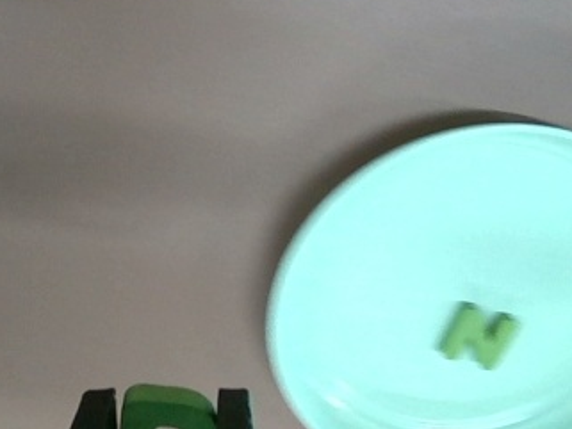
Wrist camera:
Q1. Along the viewing direction, how far away is the surface at [200, 285], in inches?
A1. 13.6 in

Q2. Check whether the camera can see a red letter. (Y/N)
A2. N

Q3. How far is the surface at [300, 335] from where the picture was taken, in inches?
A3. 13.6 in

Q4. Need to know the nearer one: the surface at [319, 27] or the glossy mint-green round plate at pixel [563, 226].
A4. the surface at [319, 27]

